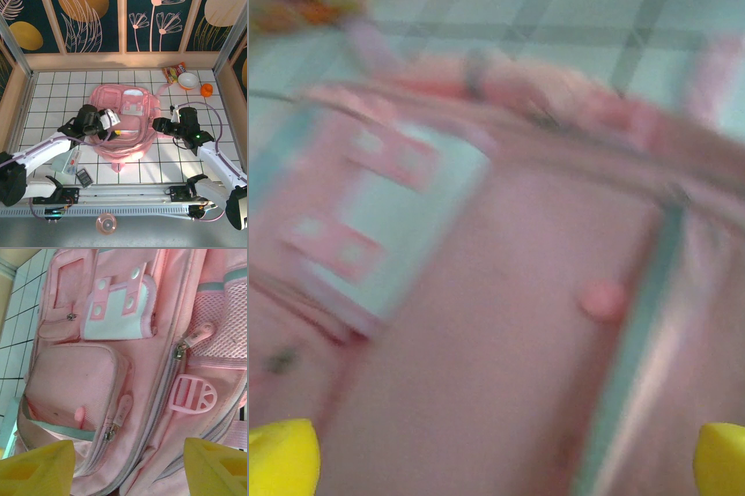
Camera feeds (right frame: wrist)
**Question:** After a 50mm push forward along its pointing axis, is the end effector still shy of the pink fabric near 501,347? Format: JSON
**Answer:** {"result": true}

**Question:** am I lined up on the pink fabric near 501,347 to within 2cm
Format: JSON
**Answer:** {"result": false}

